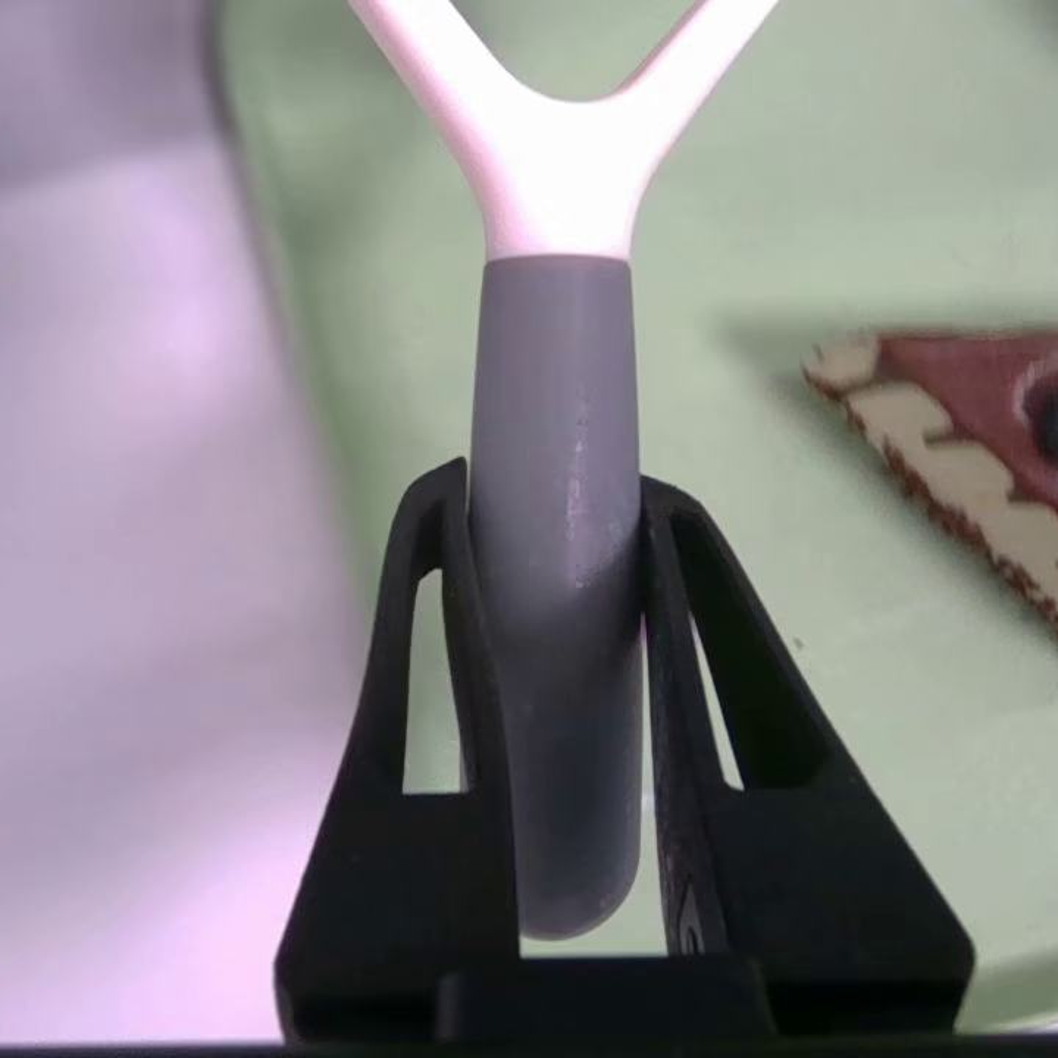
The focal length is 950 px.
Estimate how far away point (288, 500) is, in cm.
20.7
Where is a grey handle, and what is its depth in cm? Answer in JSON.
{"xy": [557, 365], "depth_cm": 12.1}
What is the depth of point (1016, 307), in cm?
20.5
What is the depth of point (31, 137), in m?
0.207
